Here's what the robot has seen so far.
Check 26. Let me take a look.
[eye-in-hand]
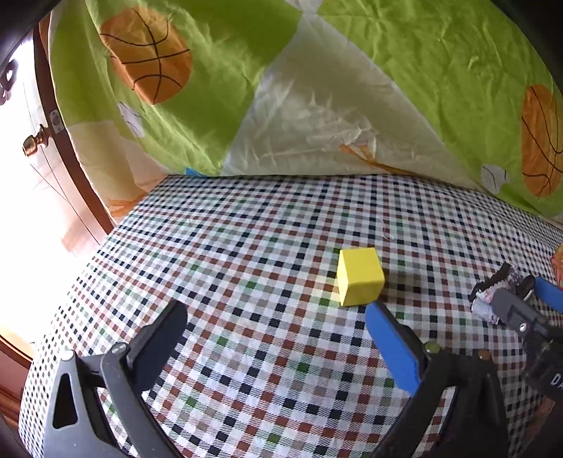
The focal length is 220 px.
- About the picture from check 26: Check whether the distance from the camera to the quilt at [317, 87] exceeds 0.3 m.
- no
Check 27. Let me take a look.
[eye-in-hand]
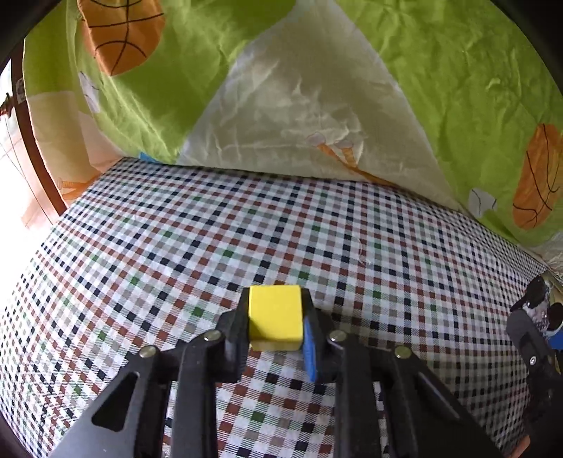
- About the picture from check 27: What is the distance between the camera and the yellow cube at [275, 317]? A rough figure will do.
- It's 0.09 m away.
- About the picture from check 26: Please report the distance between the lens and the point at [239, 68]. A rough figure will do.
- Maybe 0.16 m.
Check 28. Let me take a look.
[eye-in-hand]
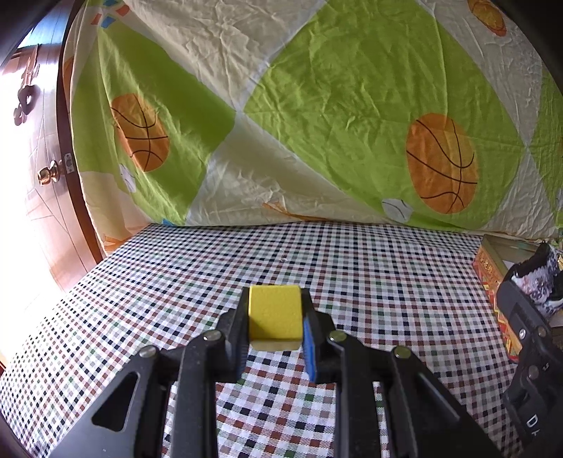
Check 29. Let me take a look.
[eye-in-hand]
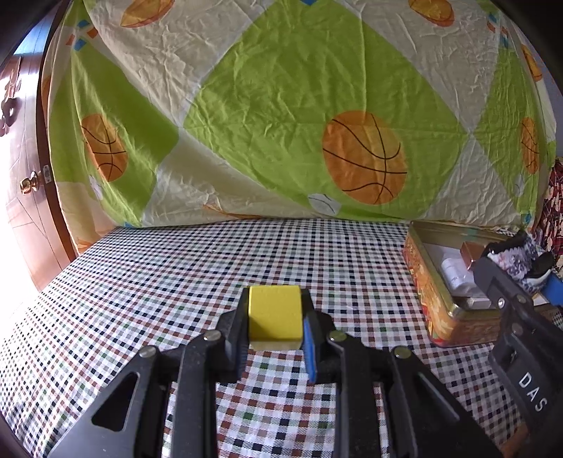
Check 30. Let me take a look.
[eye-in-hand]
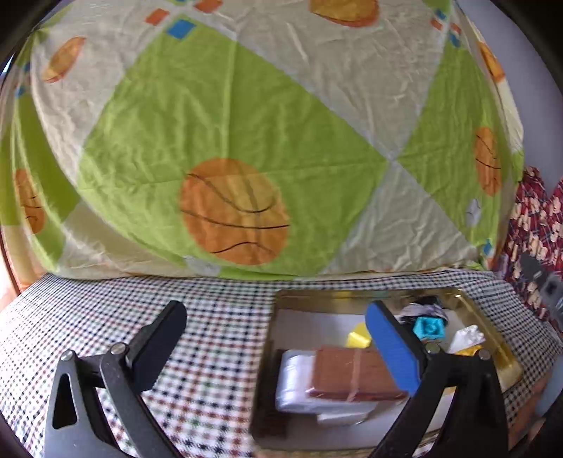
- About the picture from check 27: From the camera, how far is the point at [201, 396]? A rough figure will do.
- I'd say 0.05 m.
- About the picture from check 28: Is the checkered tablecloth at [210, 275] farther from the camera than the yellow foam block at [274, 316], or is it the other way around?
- Probably the checkered tablecloth.
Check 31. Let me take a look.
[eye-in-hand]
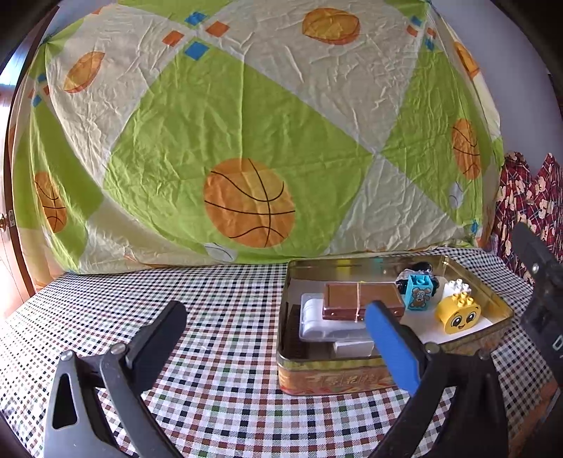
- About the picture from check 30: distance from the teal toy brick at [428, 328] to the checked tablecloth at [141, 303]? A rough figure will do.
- Around 0.41 m.
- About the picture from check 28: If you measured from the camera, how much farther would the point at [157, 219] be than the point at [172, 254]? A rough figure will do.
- The point at [157, 219] is 0.08 m farther back.
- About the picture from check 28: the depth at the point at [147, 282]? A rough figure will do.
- Depth: 0.26 m.
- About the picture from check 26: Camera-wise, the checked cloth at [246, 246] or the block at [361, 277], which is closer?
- The block is closest.
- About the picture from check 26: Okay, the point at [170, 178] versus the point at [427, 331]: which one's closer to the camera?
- The point at [427, 331] is closest.
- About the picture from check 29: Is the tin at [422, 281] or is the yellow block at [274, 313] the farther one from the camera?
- The tin is the more distant one.
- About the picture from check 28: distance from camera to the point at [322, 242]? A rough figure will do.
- Somewhere near 0.32 m.
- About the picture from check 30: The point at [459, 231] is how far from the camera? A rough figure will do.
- It's about 0.33 m away.
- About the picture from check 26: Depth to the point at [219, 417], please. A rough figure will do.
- 0.09 m.
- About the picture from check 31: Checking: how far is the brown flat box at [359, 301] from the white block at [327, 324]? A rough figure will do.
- About 0.04 m, straight-line.
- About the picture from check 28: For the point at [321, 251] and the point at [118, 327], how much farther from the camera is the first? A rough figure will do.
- By about 0.11 m.
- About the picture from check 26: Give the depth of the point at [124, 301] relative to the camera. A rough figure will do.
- It's roughly 0.16 m from the lens.
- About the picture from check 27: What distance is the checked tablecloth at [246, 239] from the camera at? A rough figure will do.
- The checked tablecloth at [246, 239] sits about 0.16 m away.
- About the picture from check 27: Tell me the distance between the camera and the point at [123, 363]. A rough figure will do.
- The camera is 0.09 m from the point at [123, 363].
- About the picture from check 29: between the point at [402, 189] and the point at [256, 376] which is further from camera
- The point at [402, 189] is the farther one.
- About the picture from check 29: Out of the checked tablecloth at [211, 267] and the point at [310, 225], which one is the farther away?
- The point at [310, 225] sits farther back.
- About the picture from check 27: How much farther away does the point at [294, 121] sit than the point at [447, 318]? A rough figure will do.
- 0.04 m, approximately.
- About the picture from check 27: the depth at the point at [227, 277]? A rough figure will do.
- Its depth is about 0.14 m.
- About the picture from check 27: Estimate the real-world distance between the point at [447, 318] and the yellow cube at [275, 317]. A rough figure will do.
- It comes to 0.15 m.
